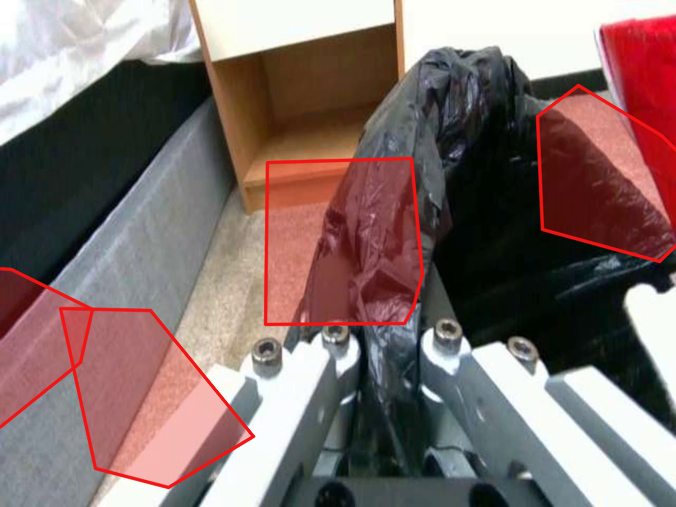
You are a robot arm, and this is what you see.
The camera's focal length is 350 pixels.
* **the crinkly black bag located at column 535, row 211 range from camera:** 188 mm.
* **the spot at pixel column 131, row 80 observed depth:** 602 mm.
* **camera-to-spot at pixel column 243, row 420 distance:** 80 mm.
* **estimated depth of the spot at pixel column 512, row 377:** 74 mm.
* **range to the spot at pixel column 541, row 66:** 927 mm.
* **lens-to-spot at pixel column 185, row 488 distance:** 64 mm.
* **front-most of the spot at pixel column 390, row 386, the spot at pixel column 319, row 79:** The spot at pixel column 390, row 386.
